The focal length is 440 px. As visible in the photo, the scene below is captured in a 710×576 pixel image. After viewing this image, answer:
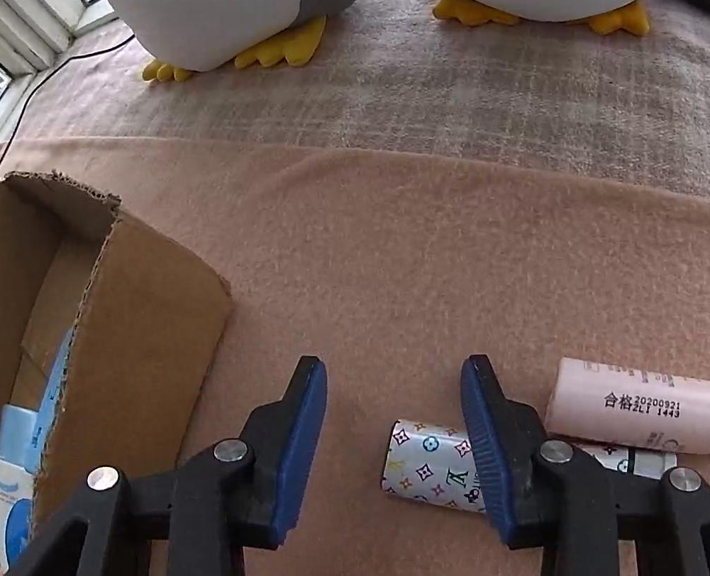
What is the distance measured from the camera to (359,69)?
191 millimetres

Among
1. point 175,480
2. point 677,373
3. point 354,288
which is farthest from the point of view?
point 354,288

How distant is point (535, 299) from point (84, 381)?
0.134 meters

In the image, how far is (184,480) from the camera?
0.231 feet

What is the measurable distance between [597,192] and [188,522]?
0.475 ft

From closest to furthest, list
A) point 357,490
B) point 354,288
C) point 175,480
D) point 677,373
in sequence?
1. point 175,480
2. point 677,373
3. point 357,490
4. point 354,288

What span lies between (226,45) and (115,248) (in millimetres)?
164

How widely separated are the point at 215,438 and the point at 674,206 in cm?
18.0

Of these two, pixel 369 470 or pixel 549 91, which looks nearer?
pixel 369 470

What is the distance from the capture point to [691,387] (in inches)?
3.38

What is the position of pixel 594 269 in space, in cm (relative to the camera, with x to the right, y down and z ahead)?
(7.4, -0.5, 12.2)

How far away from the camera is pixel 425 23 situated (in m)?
0.190

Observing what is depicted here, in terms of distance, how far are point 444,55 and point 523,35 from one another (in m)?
0.039

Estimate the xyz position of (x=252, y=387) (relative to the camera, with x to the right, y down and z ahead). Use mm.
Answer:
(-37, 36, 152)

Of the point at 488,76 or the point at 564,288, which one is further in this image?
the point at 488,76

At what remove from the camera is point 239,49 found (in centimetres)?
21.7

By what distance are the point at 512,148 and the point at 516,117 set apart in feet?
0.051

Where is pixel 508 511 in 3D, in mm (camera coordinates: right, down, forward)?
(25, 39, 65)

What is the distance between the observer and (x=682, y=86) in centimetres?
12.8

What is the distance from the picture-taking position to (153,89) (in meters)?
0.267

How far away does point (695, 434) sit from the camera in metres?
0.081

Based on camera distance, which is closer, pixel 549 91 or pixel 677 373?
pixel 677 373

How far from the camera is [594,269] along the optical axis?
122 millimetres
